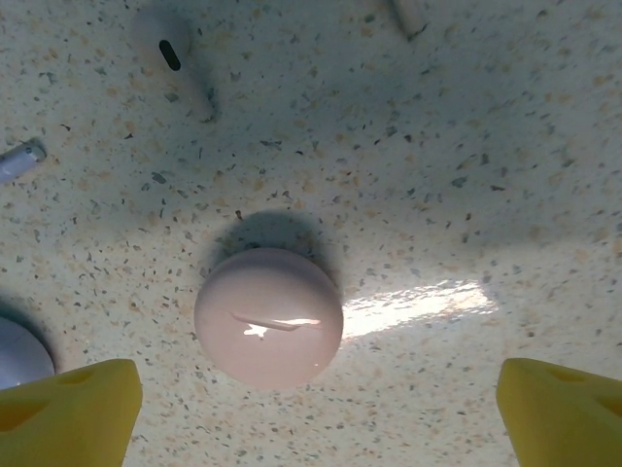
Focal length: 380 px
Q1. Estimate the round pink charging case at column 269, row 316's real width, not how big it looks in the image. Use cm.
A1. Maybe 4.8 cm.

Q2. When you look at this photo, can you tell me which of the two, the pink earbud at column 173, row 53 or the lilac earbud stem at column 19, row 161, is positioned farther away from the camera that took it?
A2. The lilac earbud stem is the farther one.

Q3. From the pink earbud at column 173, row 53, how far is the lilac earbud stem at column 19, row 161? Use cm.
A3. Roughly 6.8 cm in a straight line.

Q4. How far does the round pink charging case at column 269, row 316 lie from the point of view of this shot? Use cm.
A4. About 11.6 cm.

